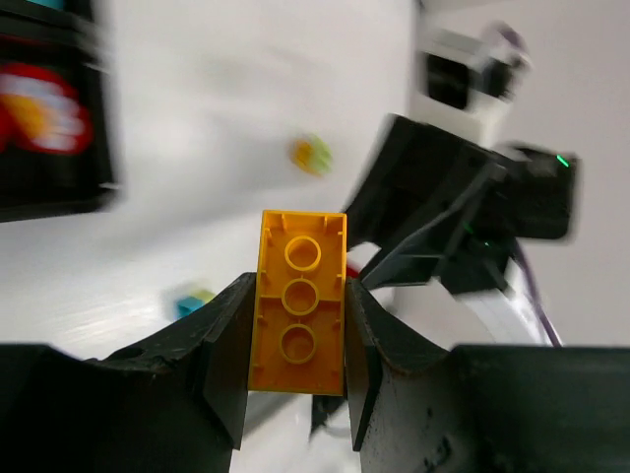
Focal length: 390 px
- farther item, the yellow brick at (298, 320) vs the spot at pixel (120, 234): The spot at pixel (120, 234)
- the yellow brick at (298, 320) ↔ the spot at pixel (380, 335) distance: 5.1 centimetres
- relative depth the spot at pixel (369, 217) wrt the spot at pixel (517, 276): -8.4 centimetres
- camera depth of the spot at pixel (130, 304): 39.5 centimetres
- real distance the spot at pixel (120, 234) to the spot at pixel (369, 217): 24.5 centimetres
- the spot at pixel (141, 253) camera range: 39.6 centimetres
